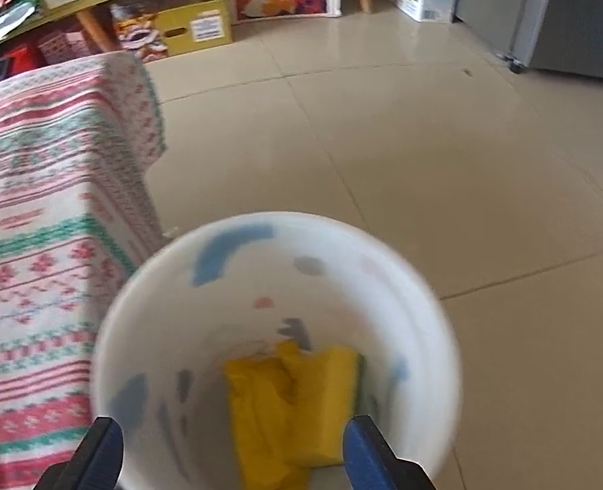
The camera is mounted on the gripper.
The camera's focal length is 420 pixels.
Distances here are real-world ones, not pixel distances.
spatial distance the spot at <373, 449> to the spot at <430, 373>	133 mm
range delta the spot at <548, 88> minus the spot at <105, 256>	727 mm
point-to-point distance the spot at <294, 436>–the spot at <548, 88>	1156 mm
distance camera to the spot at <294, 436>	303 mm
camera range to the spot at <282, 60>	937 mm
distance camera to the spot at <373, 449>	90 mm
the spot at <430, 373>-the spot at <329, 270> closer to camera	the spot at <430, 373>
